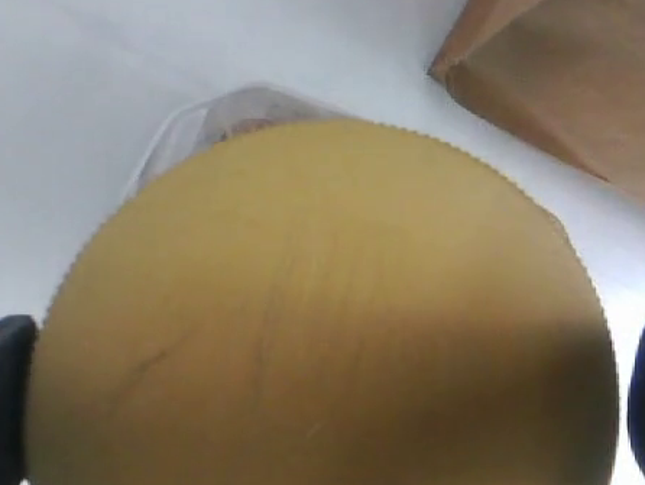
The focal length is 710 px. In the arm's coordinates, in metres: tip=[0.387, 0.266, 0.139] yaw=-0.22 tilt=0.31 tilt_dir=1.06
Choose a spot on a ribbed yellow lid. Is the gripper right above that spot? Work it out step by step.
Ribbed yellow lid: pixel (323, 367)
Where the gripper would land: (337, 405)
Offset right in the picture ≈ -0.004 m
Offset up in the picture ≈ 0.008 m
Picture right, in the arm's axes = (cos(yaw), sin(yaw)) = (cos(-0.22), sin(-0.22)) = (0.976, -0.218)
Picture up, in the arm's axes = (-sin(yaw), cos(yaw)) = (0.218, 0.976)
Move = offset right · picture right + offset up · picture up = -0.004 · (0.976, -0.218) + 0.008 · (0.218, 0.976) = (-0.002, 0.009) m
New position = tip + move = (0.387, 0.266) + (-0.002, 0.009) = (0.385, 0.275) m
Length of the move = √((-0.002)² + 0.009²) = 0.009 m
Lined up (within 0.02 m)? 0.009 < 0.02, so yes
